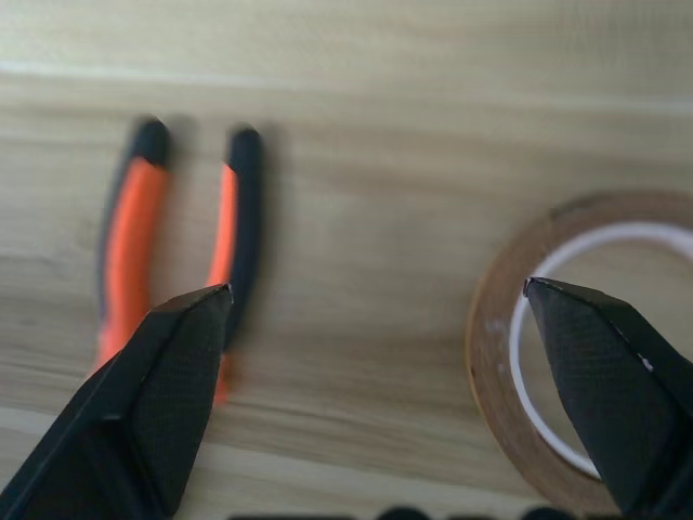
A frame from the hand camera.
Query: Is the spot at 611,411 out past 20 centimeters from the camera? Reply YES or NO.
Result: NO
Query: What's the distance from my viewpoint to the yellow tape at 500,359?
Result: About 14.2 centimeters
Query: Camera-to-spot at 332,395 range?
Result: About 14.7 centimeters
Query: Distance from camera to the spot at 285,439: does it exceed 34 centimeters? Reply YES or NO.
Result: NO
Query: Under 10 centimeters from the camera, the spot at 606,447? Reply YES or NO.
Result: YES
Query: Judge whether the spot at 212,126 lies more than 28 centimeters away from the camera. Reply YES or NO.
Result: NO
